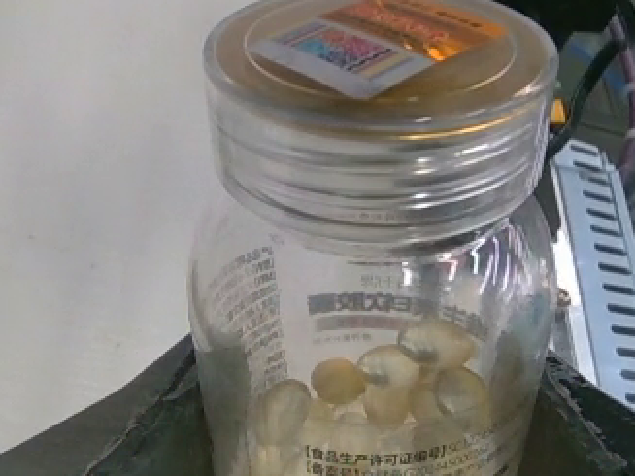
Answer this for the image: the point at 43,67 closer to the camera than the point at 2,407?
no
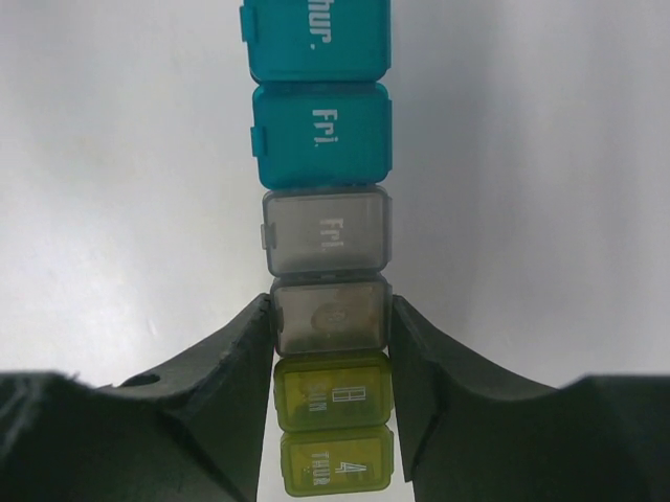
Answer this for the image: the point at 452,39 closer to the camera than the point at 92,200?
yes
